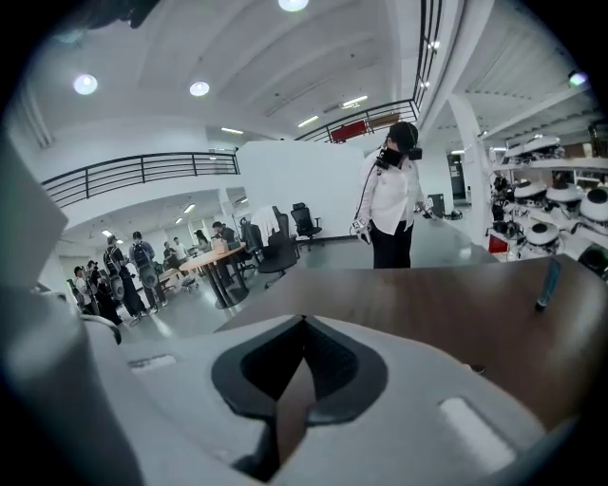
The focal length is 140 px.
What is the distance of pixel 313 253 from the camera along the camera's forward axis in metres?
3.117

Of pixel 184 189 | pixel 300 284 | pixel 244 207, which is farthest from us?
pixel 244 207

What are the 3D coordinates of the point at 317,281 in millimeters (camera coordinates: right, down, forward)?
(42, 128, 504)

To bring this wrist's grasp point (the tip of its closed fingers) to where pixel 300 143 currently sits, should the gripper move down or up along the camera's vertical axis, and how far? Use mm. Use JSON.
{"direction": "up", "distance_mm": 2620}

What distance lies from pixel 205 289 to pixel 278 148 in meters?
3.904

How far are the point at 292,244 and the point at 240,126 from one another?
18.731 ft

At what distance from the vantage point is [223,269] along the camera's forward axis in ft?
7.830

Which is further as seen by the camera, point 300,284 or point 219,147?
point 219,147

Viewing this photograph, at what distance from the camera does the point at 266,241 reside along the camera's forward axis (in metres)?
2.004

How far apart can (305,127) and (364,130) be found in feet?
13.756

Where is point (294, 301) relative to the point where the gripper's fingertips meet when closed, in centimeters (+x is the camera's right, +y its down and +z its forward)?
(-2.6, 11.6, 31.1)

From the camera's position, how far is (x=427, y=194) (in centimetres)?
396.6

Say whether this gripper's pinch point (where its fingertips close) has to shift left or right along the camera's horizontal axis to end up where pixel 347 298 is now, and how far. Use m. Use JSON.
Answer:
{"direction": "right", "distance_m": 0.120}

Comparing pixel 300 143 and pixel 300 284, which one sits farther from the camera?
pixel 300 143

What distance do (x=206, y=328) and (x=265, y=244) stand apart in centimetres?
135.1

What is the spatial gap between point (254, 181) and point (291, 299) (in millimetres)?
4481

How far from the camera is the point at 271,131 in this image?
5.529 meters

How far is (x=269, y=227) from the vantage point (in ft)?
6.540

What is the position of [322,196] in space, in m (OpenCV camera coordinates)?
(0.408, -1.222, 3.424)

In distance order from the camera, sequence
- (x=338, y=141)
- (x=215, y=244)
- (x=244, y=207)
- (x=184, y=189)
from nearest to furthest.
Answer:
(x=215, y=244)
(x=184, y=189)
(x=338, y=141)
(x=244, y=207)

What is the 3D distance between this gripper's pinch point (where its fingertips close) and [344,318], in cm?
24.8

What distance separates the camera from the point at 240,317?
38.0 cm

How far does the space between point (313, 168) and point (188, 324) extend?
12.852 ft

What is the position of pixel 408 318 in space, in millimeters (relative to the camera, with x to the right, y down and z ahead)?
(216, 153, 245)

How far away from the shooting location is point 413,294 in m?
0.304

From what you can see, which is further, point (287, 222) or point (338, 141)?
point (338, 141)

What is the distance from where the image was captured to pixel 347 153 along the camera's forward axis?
9.529 ft
